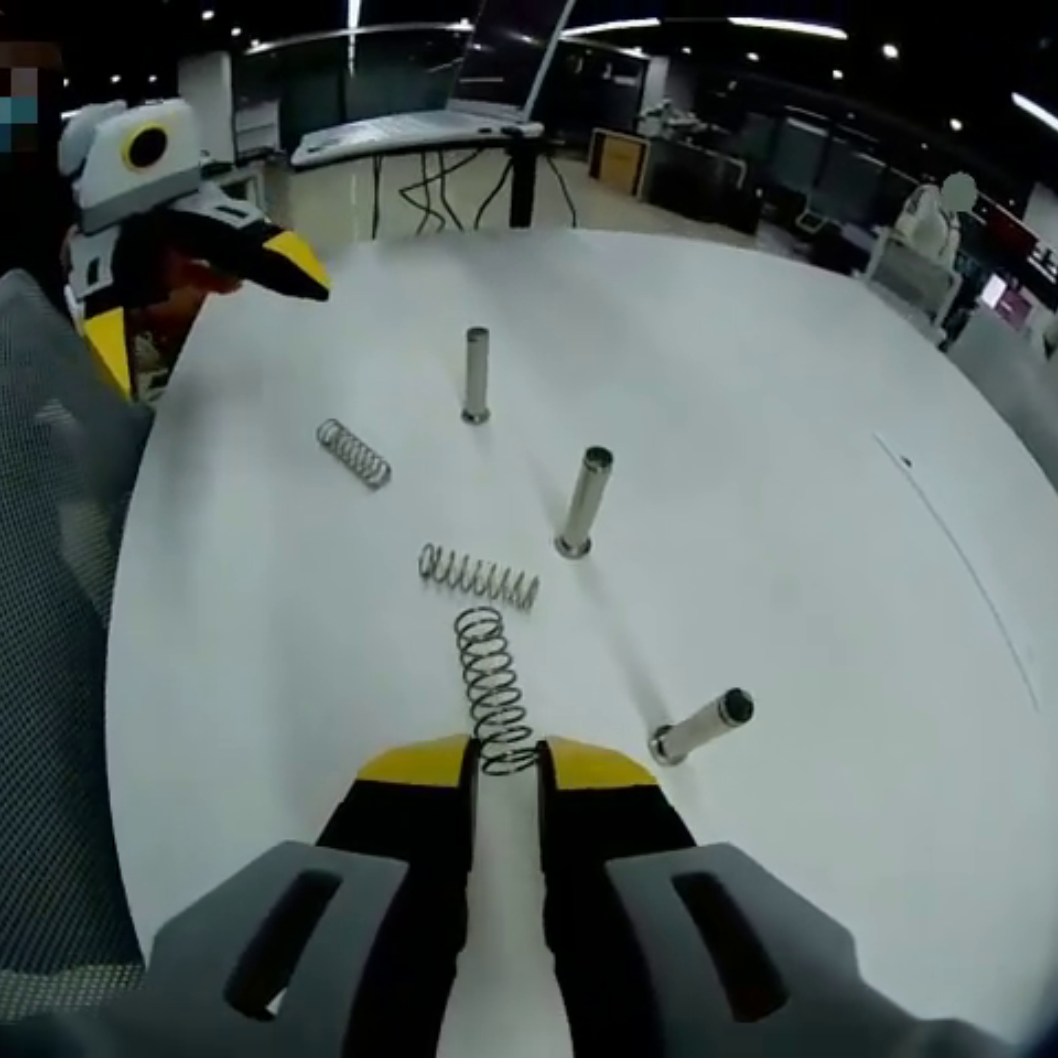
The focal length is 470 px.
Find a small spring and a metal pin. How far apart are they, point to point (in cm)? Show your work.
Small spring: at (483, 578), depth ≈ 20.7 cm
Metal pin: at (571, 541), depth ≈ 21.2 cm
Difference in the image plane ≈ 4.3 cm
Depth difference = 21.2 - 20.7 = 0.5 cm
Straight-line distance = √(difference in the image plane² + depth difference²) = √(4.3² + 0.5²) = 4.3 cm
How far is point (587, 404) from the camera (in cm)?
28.8
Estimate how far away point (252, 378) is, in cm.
29.5
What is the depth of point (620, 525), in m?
0.231
